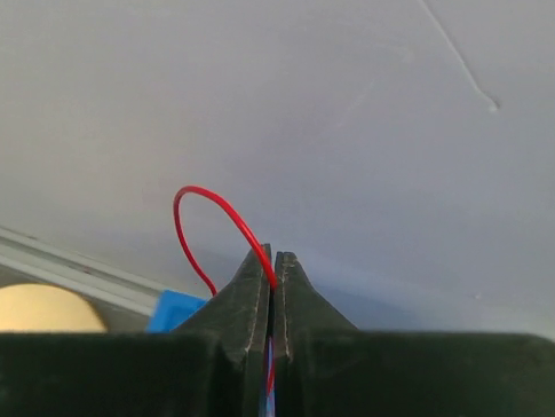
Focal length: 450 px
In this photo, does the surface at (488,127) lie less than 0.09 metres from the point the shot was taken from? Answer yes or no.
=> No.
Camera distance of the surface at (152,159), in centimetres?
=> 31.9 centimetres.
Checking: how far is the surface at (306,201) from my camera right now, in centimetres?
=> 30.3 centimetres.
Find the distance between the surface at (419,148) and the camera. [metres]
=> 0.237 metres.
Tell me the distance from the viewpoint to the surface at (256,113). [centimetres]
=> 25.3 centimetres.
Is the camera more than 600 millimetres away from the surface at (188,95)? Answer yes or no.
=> No.
